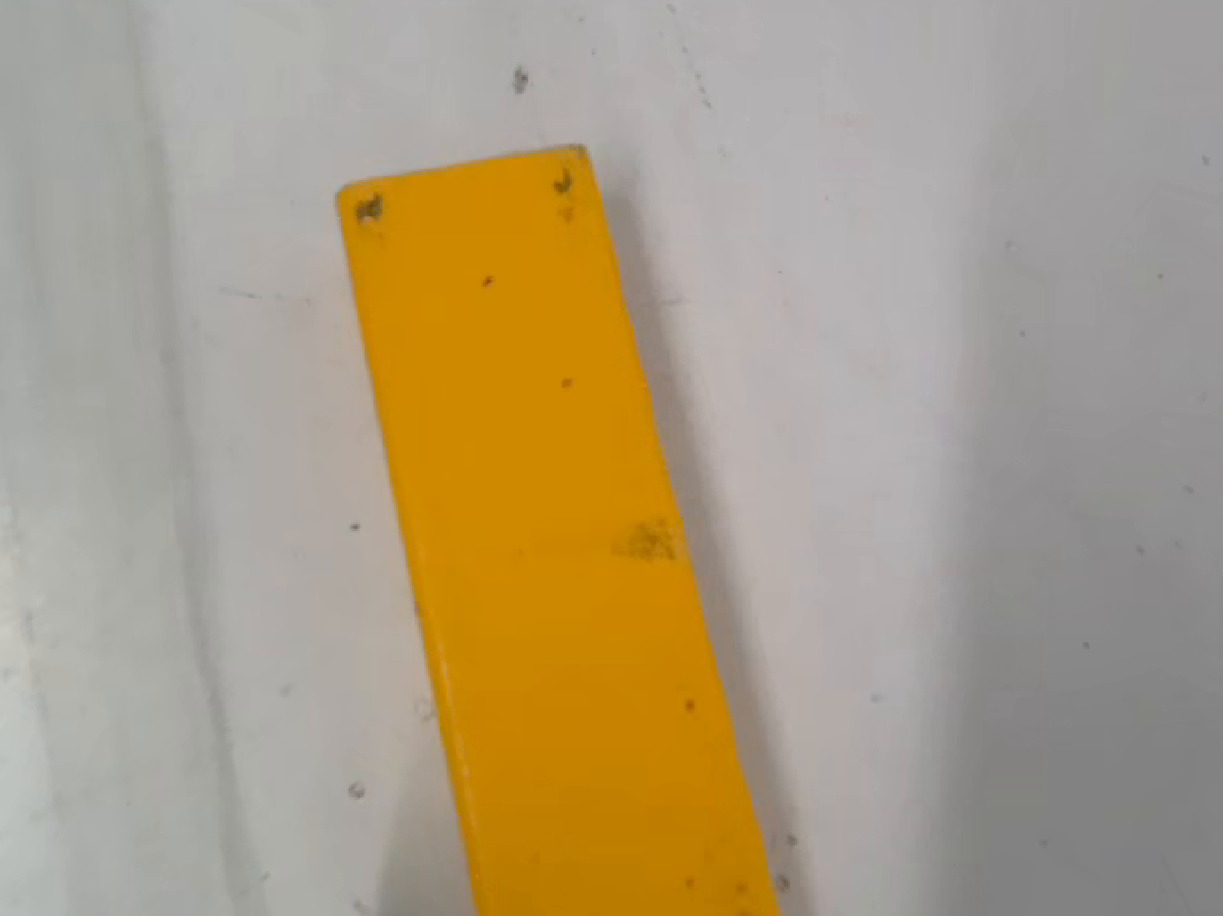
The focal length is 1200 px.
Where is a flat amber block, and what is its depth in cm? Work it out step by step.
Position in the image: (558, 621)
Opposite edges: (422, 648), (697, 593)
Apparent size = √((697 − 422)² + (648 − 593)²) = 280 px
Actual size ≈ 2.8 cm
Depth = focal length × actual size ÷ apparent size = 1200 × 2.8 ÷ 280 = 12.0 cm
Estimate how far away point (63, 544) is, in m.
0.129
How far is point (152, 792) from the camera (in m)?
0.124
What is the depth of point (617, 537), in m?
0.125
